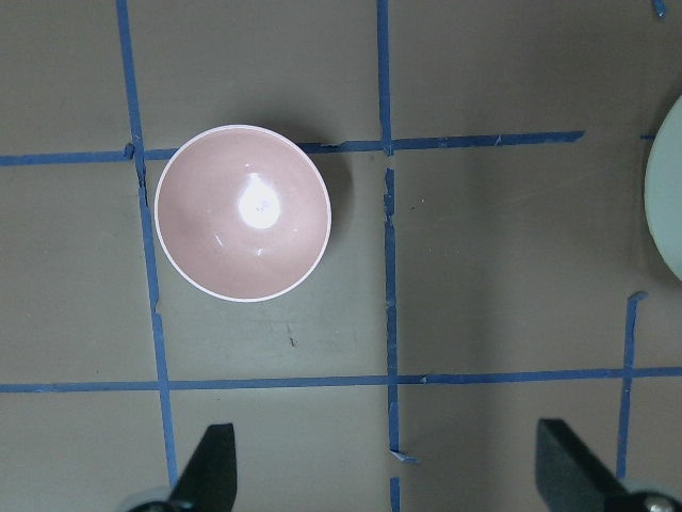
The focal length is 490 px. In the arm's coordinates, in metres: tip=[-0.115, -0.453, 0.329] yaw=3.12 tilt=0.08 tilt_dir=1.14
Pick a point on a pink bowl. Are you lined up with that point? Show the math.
Pink bowl: at (242, 212)
Where the gripper would land: (366, 256)
Error right in the image ≈ -0.121 m
Error up in the image ≈ 0.045 m
Image right, in the arm's axes = (cos(yaw), sin(yaw)) = (cos(3.12), sin(3.12)) = (-1.000, 0.022)
Image up, in the arm's axes = (-sin(yaw), cos(yaw)) = (-0.022, -1.000)
Move = error right × image right + error up × image up = -0.121 × (-1.000, 0.022) + 0.045 × (-0.022, -1.000) = (0.120, -0.048) m
Target = tip + move = (-0.115, -0.453) + (0.120, -0.048) = (0.005, -0.501) m
Length of the move = √(0.120² + (-0.048)²) = 0.129 m
Lined up (within 0.02 m)? 0.129 ≥ 0.02, so no
